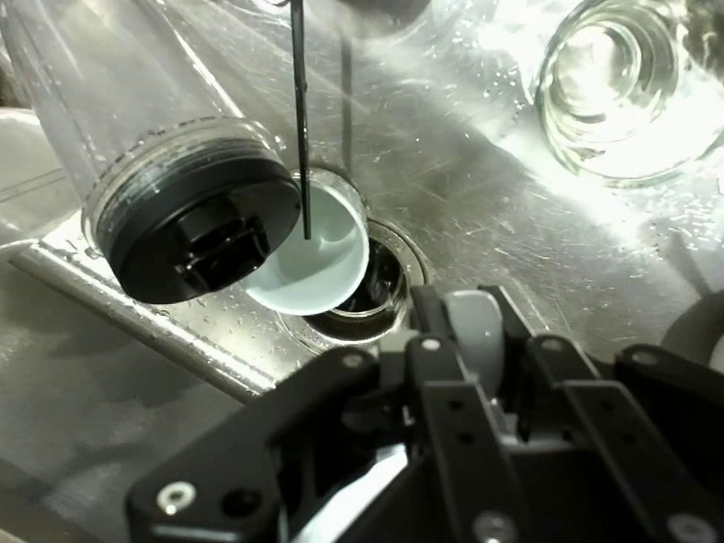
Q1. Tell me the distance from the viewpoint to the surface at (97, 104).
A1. Maybe 25.1cm.

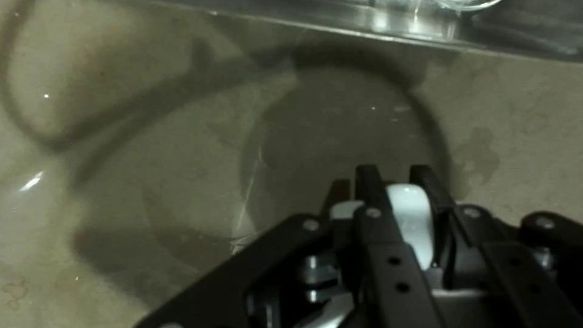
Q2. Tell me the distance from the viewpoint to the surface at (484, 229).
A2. Maybe 11.9cm.

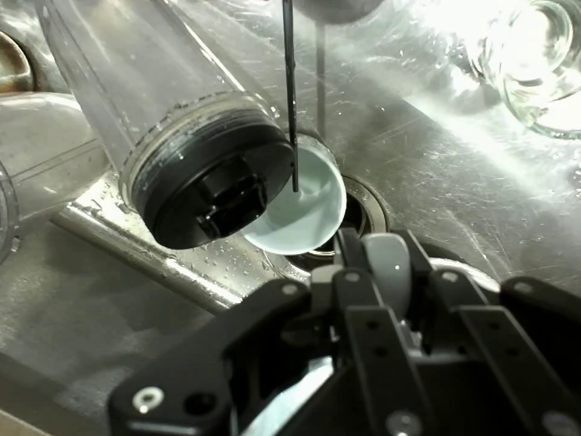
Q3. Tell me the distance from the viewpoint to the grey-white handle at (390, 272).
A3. Maybe 14.4cm.

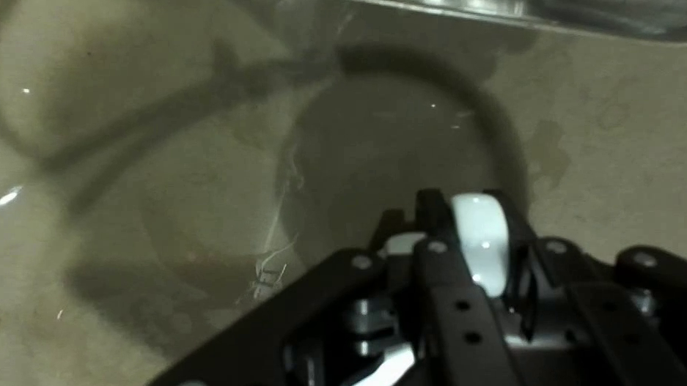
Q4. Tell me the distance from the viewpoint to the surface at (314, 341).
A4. Maybe 10.1cm.

